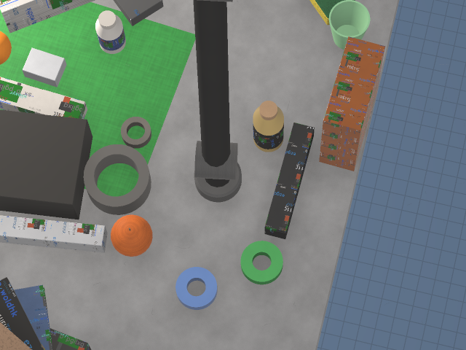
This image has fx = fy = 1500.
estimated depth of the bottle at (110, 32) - 2.59 meters
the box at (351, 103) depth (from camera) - 2.40 meters
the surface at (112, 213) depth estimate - 2.56 meters
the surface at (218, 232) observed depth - 2.55 meters
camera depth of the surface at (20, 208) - 2.54 meters
